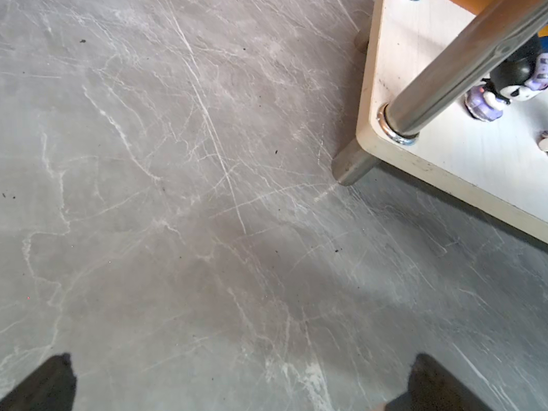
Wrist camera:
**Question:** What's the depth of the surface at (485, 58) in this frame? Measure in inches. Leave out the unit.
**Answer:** 6.8

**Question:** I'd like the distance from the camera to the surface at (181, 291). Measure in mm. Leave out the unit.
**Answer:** 205

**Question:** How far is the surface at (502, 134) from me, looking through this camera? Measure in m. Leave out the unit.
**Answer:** 0.273

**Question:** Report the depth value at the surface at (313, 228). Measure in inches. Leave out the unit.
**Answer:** 10.1

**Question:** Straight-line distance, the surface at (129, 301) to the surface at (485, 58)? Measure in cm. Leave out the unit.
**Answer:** 21.8

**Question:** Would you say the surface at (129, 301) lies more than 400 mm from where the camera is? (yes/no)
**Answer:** no

